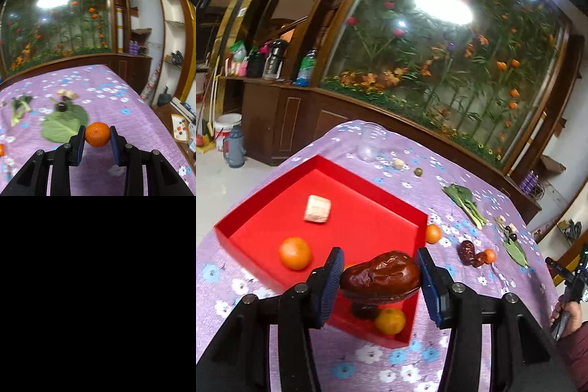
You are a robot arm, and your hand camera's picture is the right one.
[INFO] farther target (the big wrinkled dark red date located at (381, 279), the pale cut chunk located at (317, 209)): the pale cut chunk
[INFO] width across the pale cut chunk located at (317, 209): 3.3 cm
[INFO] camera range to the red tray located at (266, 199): 22.3 cm
